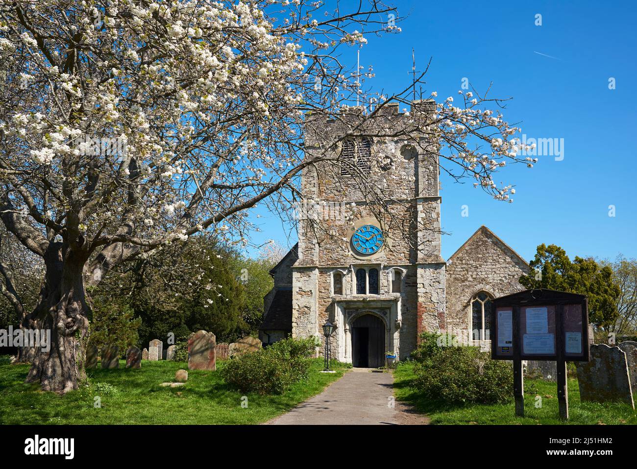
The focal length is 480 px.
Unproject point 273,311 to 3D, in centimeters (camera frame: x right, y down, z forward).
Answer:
(-254, 439, 2730)

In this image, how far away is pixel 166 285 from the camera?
15.2 metres

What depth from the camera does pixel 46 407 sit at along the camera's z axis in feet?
28.0

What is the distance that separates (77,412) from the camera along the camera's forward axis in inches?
326

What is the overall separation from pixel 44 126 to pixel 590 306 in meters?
25.9

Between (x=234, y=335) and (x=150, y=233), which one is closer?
(x=150, y=233)

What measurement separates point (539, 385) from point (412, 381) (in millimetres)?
3075

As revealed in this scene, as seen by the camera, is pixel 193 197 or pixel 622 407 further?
pixel 193 197

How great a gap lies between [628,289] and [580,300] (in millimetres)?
36015

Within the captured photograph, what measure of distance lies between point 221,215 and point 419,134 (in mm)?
4322

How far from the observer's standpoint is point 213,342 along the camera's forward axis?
1507 cm

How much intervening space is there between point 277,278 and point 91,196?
2080 centimetres

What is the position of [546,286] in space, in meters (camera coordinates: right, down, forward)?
(11.37, 2.61, 23.98)

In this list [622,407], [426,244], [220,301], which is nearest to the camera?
[622,407]

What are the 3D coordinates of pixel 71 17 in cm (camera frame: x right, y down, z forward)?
(-391, -343, 762)

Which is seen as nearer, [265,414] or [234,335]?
[265,414]

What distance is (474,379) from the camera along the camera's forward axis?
31.1 feet

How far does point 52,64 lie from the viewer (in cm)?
837

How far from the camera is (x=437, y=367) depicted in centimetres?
1138

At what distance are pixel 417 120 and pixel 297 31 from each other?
274 cm

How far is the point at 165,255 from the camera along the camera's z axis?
1373cm

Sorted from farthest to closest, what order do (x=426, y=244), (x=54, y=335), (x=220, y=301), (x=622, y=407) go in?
(x=220, y=301)
(x=426, y=244)
(x=54, y=335)
(x=622, y=407)

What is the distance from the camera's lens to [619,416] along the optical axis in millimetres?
7797
